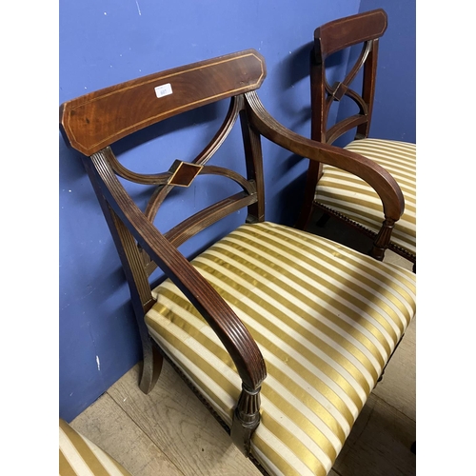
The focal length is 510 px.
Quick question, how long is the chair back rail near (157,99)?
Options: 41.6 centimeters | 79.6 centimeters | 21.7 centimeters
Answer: 41.6 centimeters
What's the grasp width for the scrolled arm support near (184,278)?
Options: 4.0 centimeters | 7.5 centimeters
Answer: 4.0 centimeters
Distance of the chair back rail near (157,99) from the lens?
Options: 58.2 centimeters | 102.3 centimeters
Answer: 102.3 centimeters
